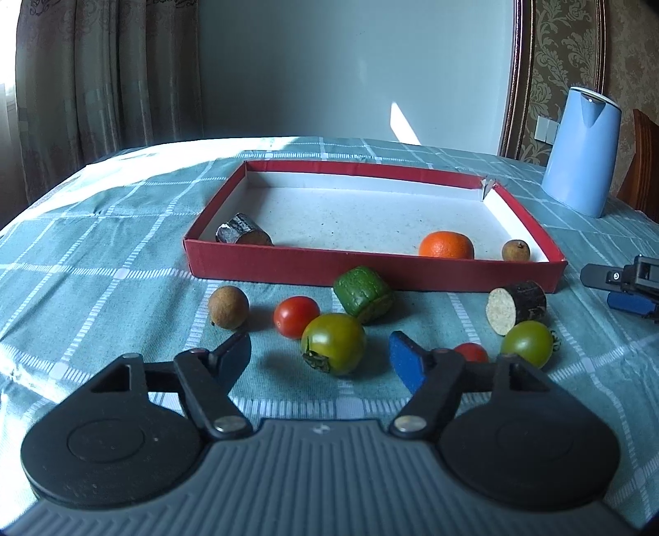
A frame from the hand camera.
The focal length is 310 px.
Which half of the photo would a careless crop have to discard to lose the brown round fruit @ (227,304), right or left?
Left
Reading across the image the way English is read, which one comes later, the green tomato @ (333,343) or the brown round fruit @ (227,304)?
The green tomato
